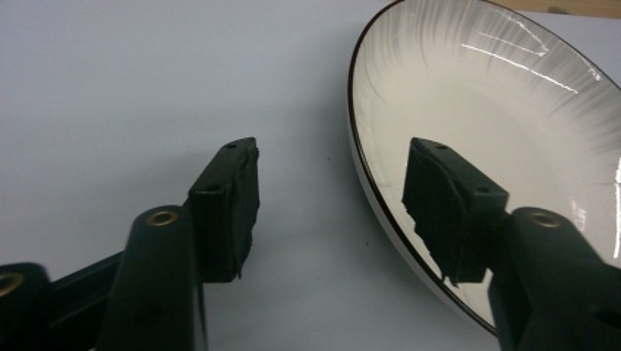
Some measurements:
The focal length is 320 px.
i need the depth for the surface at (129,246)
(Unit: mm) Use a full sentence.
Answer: In camera coordinates, the surface at (129,246) has a depth of 62 mm.
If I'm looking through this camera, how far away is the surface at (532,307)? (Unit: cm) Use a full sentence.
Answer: The z-distance from the camera to the surface at (532,307) is 5.6 cm.
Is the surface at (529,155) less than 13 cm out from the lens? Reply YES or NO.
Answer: NO
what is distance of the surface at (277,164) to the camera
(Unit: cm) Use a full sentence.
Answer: The estimated depth of the surface at (277,164) from the camera is 13.5 cm.
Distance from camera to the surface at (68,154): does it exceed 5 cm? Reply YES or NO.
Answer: YES
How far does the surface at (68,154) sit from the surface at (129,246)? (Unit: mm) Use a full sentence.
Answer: The real-world distance between the surface at (129,246) and the surface at (68,154) is approximately 74 mm.
